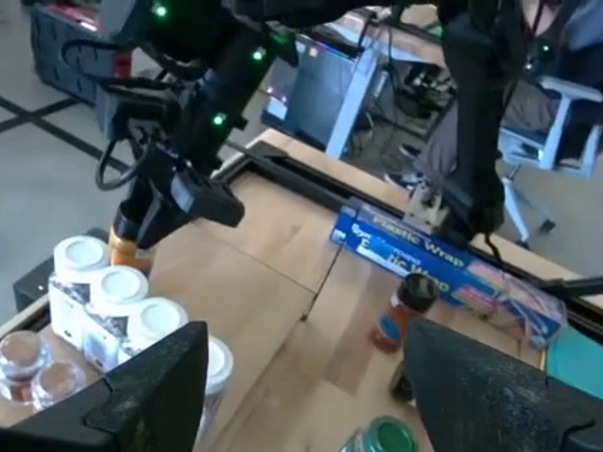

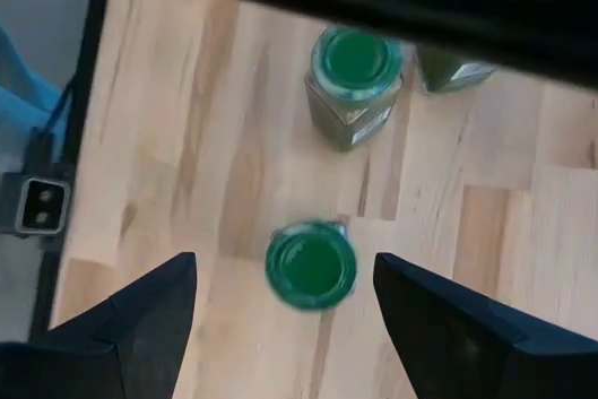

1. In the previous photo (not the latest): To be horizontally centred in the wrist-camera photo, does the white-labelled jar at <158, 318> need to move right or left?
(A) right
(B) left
A
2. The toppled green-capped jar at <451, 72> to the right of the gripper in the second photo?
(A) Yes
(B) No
A
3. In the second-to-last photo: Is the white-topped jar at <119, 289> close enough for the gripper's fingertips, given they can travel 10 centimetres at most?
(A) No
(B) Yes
A
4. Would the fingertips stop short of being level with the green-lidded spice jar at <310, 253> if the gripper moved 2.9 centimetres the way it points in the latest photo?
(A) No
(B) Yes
B
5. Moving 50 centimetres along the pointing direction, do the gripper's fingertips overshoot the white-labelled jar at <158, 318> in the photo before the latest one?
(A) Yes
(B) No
A
